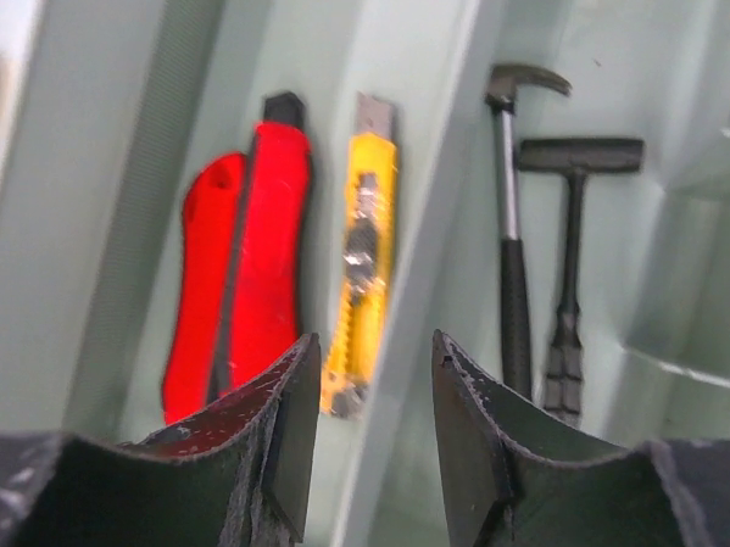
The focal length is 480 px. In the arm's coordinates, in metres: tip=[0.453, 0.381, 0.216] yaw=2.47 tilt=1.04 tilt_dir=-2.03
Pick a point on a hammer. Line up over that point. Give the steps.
Hammer: at (507, 77)
Spot straight below the gripper: (410, 344)
Offset right in the picture ~ 0.029 m
Offset up in the picture ~ 0.175 m
Picture right, in the arm's axes = (cos(yaw), sin(yaw)) = (cos(2.47), sin(2.47)) = (-0.783, 0.622)
Picture up, in the arm's axes = (-sin(yaw), cos(yaw)) = (-0.622, -0.783)
Move = offset right * picture right + offset up * picture up = 0.029 * (-0.783, 0.622) + 0.175 * (-0.622, -0.783) = (-0.132, -0.119) m
Goal = tip + move = (0.453, 0.381) + (-0.132, -0.119) = (0.321, 0.262) m
Length of the move = sqrt((-0.132)**2 + (-0.119)**2) = 0.178 m
Already lined up (within 0.02 m)? 0.178 >= 0.02, so no
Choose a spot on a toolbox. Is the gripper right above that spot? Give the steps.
Toolbox: at (670, 67)
Spot straight below the gripper: (410, 344)
Offset right in the picture ~ 0.130 m
Offset up in the picture ~ 0.175 m
Picture right, in the arm's axes = (cos(yaw), sin(yaw)) = (cos(2.47), sin(2.47)) = (-0.783, 0.622)
Picture up, in the arm's axes = (-sin(yaw), cos(yaw)) = (-0.622, -0.783)
Move = offset right * picture right + offset up * picture up = 0.130 * (-0.783, 0.622) + 0.175 * (-0.622, -0.783) = (-0.211, -0.056) m
Goal = tip + move = (0.453, 0.381) + (-0.211, -0.056) = (0.242, 0.325) m
Length of the move = sqrt((-0.211)**2 + (-0.056)**2) = 0.218 m
Lined up (within 0.02 m)? 0.218 >= 0.02, so no
